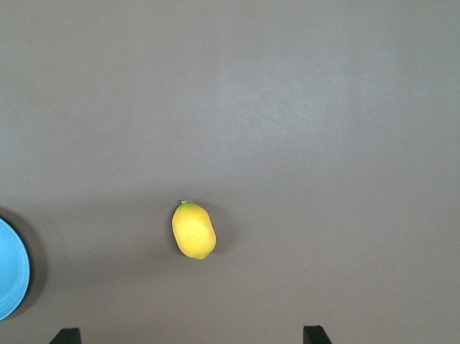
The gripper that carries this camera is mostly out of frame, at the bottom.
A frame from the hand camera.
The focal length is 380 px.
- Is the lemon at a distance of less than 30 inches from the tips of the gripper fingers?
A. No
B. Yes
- B
